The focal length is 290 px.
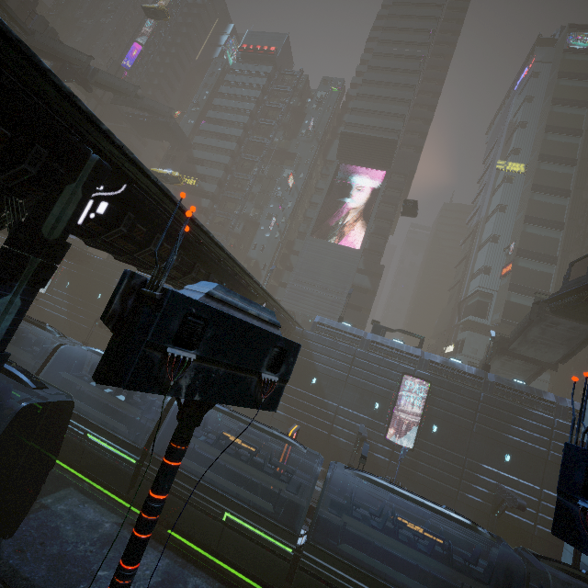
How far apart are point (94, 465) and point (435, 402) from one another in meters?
27.1

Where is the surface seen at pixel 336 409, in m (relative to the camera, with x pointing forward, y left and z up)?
(29.59, -4.30, -11.61)

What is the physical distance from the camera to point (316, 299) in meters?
44.4

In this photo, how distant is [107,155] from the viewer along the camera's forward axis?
7594 mm

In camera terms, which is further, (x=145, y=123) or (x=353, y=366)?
(x=145, y=123)

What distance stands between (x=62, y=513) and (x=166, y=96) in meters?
79.1

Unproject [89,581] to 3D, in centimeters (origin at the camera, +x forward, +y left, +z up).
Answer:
(1071, 745, -1046)

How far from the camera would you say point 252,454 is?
45.8ft

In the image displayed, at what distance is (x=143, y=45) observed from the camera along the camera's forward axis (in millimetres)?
64188

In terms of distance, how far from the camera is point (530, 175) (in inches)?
1961

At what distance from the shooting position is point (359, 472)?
13477 millimetres

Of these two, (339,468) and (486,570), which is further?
(339,468)

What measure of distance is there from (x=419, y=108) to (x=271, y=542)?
215ft

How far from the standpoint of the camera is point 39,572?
33.9 ft

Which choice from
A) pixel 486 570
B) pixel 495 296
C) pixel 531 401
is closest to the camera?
pixel 486 570

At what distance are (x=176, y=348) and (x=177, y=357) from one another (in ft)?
0.46

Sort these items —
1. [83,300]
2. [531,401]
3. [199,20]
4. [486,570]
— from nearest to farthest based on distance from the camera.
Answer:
[486,570] < [531,401] < [83,300] < [199,20]

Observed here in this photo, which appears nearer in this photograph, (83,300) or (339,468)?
(339,468)

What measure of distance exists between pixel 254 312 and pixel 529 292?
53832mm

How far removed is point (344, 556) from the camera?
13367 mm

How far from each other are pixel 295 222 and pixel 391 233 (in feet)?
91.3

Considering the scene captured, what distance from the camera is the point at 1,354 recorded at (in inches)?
274

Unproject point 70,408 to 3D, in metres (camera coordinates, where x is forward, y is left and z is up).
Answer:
(10.84, 8.25, -4.22)
